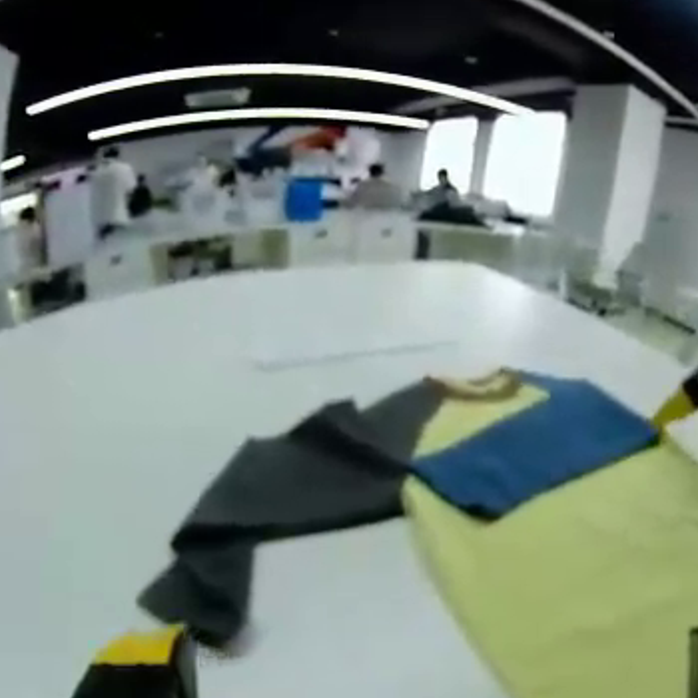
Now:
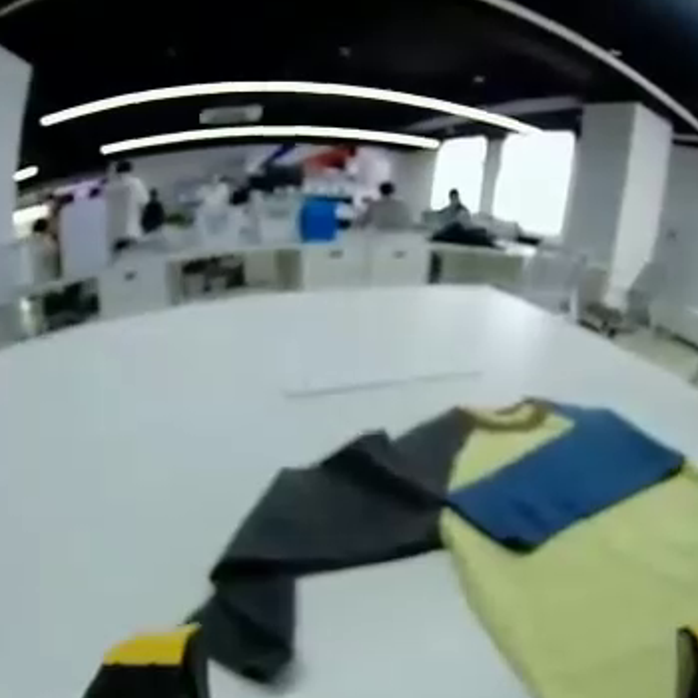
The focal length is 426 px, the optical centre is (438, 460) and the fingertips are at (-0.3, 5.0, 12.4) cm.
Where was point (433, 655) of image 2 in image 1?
[389, 623]
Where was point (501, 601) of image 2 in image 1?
[461, 570]
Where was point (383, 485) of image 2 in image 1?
[348, 453]
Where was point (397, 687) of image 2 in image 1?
[351, 655]
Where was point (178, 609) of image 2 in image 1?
[140, 577]
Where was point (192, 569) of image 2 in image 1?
[157, 538]
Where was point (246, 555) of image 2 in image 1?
[207, 522]
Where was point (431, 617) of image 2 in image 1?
[389, 586]
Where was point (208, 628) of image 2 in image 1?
[167, 595]
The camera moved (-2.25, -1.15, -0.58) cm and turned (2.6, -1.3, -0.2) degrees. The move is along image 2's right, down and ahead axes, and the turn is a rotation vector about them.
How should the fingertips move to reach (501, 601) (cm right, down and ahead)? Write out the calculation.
In image 1: (461, 570)
Lens distortion: too large to triangulate
Estimated depth ≈ 28.6 cm
Right of the camera ≈ 4.4 cm
Down from the camera ≈ 9.9 cm
Offset = (right, down, depth) - fingertips = (4.4, 9.9, 28.6) - (-0.3, 5.0, 12.4) = (4.7, 4.9, 16.2) cm
Between the fingers? no
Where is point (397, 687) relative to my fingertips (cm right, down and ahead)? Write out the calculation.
In image 1: (351, 655)
Lens distortion: too large to triangulate
Estimated depth ≈ 22.6 cm
Right of the camera ≈ -2.4 cm
Down from the camera ≈ 13.4 cm
Offset = (right, down, depth) - fingertips = (-2.4, 13.4, 22.6) - (-0.3, 5.0, 12.4) = (-2.1, 8.4, 10.2) cm
Between the fingers? no
